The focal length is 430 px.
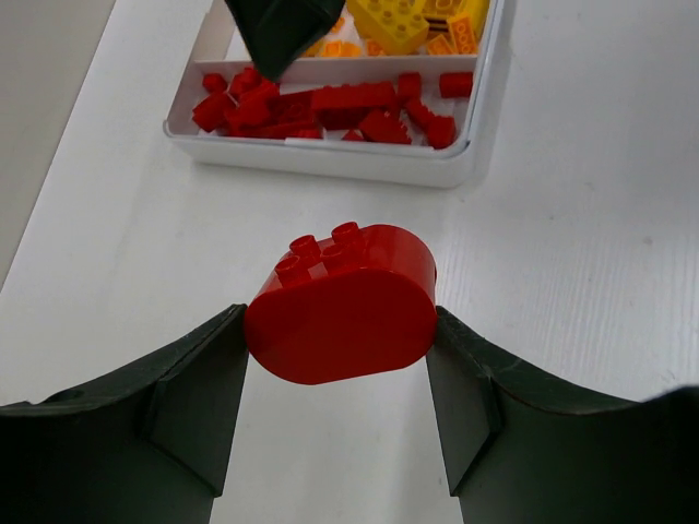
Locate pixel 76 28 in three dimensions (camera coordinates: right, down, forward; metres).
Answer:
(-0.308, -0.268, 0.473)

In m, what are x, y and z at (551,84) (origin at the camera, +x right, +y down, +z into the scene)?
(0.151, -0.139, 0.322)

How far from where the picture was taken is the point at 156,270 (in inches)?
15.40

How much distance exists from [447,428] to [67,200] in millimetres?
483

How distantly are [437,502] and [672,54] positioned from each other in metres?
0.351

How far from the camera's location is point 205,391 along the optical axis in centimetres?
10.5

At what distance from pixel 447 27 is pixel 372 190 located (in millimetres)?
140

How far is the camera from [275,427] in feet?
1.052

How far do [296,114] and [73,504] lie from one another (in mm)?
333

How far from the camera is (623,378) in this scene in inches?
10.30

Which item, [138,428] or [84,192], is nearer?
[138,428]

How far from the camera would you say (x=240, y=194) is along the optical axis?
0.383 metres

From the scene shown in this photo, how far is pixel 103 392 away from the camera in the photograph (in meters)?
0.076

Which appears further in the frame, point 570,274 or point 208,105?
point 208,105

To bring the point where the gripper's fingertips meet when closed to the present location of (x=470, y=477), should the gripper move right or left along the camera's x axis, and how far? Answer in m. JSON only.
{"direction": "right", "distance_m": 0.032}

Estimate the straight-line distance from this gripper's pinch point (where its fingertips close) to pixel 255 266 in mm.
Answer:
225

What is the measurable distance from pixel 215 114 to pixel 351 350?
304 millimetres

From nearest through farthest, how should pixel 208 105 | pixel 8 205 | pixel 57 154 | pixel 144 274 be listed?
1. pixel 208 105
2. pixel 144 274
3. pixel 8 205
4. pixel 57 154

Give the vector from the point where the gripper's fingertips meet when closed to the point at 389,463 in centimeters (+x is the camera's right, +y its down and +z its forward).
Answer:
(3.1, 11.7, 14.1)

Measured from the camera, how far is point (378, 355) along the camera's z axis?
0.136 metres

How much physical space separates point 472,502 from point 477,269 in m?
0.227

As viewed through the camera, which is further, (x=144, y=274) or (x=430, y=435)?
(x=144, y=274)

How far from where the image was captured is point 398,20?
0.326 meters

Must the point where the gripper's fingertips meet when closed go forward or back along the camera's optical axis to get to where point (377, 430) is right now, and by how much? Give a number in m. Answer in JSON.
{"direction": "forward", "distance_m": 0.149}

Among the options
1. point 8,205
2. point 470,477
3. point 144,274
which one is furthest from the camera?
point 8,205

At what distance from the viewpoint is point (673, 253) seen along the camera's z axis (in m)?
0.270

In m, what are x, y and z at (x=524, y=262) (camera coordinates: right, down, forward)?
(0.120, -0.004, 0.296)
